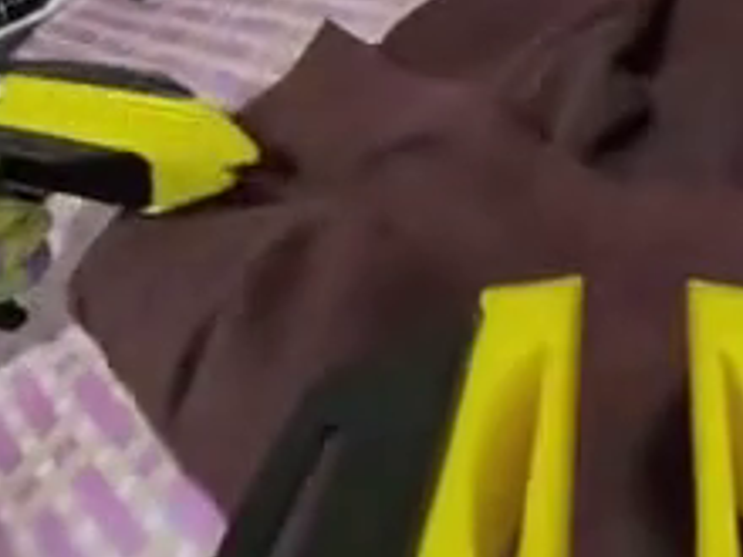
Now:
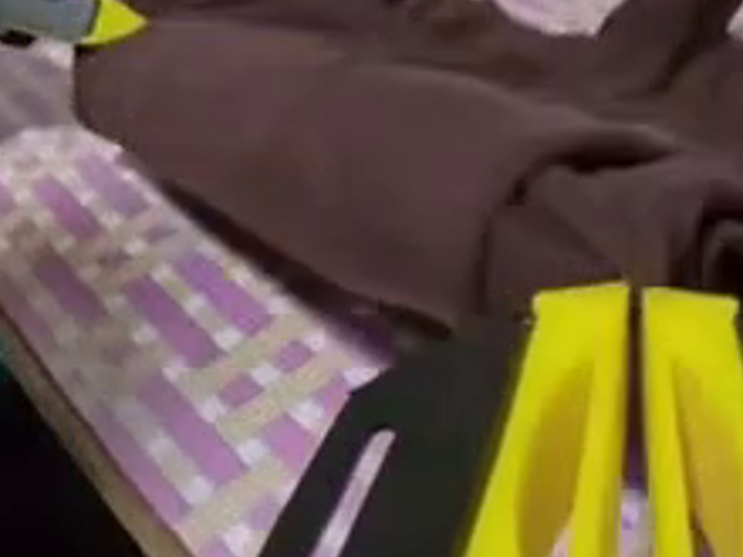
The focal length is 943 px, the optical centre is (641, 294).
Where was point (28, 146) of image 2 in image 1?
out of view
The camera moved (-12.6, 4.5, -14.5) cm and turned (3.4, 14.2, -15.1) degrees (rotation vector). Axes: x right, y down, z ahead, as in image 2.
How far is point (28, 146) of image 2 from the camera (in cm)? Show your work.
In image 1: out of view, so can't triangulate
Depth by eye ≈ 52.0 cm
